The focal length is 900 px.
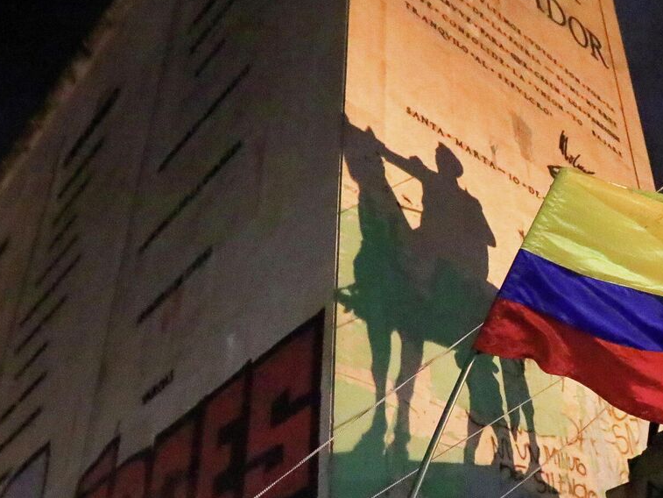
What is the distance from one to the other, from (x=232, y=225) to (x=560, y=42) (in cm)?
680

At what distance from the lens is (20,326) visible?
17809 millimetres

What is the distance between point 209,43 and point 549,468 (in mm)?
8829

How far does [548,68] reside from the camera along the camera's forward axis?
43.5 ft

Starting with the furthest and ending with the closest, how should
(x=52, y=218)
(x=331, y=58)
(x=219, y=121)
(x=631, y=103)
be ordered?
(x=52, y=218) > (x=631, y=103) > (x=219, y=121) > (x=331, y=58)

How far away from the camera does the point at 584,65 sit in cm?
1444

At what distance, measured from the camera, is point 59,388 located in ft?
44.7

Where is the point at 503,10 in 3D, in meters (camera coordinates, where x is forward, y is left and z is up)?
(13.34, -2.54, 3.57)

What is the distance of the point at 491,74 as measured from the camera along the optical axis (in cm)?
1188

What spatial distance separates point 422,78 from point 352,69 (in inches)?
45.1

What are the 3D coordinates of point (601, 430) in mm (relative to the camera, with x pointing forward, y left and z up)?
(9244, -2834, -1933)

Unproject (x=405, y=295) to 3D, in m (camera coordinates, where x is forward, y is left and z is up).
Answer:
(8.48, -0.69, -0.44)

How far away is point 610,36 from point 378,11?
23.9 ft

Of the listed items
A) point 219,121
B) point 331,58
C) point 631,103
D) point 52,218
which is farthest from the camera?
point 52,218

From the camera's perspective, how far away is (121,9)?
68.1 ft

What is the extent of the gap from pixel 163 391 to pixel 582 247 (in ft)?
17.3

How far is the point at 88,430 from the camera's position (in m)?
11.6

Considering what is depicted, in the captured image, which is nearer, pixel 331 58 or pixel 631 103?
pixel 331 58

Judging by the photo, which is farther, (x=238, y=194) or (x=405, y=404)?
(x=238, y=194)

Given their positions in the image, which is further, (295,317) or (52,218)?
(52,218)

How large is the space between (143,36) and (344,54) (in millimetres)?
9450

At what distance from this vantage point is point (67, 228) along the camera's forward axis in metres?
17.9

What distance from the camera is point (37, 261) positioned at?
62.6ft
